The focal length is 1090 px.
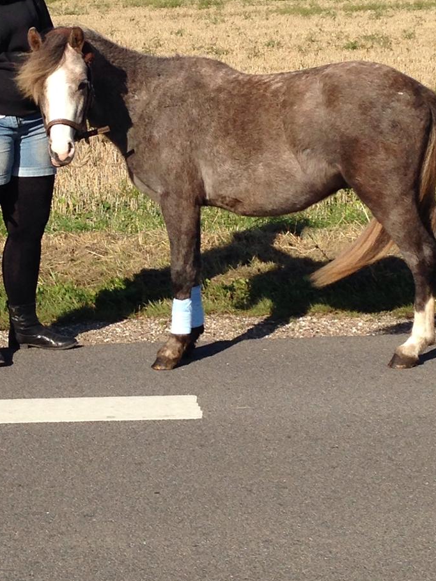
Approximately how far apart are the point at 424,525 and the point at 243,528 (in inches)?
24.6

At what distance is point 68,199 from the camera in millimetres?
9401

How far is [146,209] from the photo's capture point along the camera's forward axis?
29.5 feet

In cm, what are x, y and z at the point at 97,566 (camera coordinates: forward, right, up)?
(360, -39, -90)

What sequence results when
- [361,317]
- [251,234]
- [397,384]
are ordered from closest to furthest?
1. [397,384]
2. [361,317]
3. [251,234]

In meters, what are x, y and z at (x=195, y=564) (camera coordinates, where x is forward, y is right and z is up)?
(3.61, -0.07, -0.89)

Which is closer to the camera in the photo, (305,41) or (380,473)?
(380,473)

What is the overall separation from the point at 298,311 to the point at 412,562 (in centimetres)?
317

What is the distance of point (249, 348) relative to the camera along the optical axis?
237 inches

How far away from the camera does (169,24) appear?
2994cm

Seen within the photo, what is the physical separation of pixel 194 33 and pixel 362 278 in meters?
20.6

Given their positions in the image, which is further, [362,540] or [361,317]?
[361,317]

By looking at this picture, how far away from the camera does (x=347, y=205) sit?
9.03 metres

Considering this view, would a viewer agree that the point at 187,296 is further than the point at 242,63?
No

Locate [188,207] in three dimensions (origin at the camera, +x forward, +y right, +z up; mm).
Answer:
(5928, -161, 452)

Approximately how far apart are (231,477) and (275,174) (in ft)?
6.72

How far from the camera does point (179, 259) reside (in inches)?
234

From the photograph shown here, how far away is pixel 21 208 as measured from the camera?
5.99 m

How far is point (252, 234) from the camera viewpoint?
8.00 metres

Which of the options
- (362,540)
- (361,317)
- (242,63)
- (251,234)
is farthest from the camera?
(242,63)

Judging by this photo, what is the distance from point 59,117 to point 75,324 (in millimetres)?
1682

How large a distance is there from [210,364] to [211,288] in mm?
1297

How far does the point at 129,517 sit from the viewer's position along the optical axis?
12.9ft
